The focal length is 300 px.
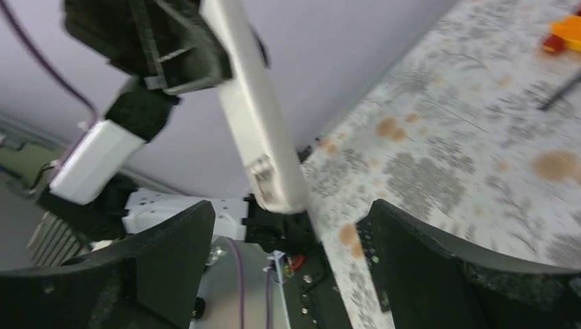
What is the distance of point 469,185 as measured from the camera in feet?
1.33

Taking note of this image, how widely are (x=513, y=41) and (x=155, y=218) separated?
0.63 metres

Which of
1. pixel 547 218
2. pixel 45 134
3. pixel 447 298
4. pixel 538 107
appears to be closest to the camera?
pixel 447 298

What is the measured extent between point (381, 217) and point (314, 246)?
0.46 m

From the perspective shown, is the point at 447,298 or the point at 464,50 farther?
the point at 464,50

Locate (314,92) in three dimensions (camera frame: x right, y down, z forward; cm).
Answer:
(6.2, -18.3, 75.7)

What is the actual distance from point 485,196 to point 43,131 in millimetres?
885

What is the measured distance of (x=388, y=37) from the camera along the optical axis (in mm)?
708

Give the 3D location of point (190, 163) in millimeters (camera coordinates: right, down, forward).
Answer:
(-271, -4, 813)

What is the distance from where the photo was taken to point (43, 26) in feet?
1.89

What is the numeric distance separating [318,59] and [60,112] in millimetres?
602

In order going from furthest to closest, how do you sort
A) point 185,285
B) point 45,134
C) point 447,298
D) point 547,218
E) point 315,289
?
point 45,134 > point 315,289 > point 547,218 > point 185,285 > point 447,298

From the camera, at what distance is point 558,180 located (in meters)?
0.33

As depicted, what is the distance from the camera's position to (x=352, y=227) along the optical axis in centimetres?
52.7

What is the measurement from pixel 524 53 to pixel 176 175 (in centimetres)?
79.3

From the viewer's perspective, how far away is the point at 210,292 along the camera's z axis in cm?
79.0

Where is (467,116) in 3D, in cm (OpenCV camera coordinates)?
(27.4, -7.4, 45.7)

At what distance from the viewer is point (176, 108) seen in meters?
0.72

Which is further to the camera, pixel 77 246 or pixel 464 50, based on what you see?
pixel 77 246

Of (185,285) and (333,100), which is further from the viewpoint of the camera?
(333,100)

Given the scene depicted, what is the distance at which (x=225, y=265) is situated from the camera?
0.80m

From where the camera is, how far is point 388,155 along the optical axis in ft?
1.78

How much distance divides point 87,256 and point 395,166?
500mm
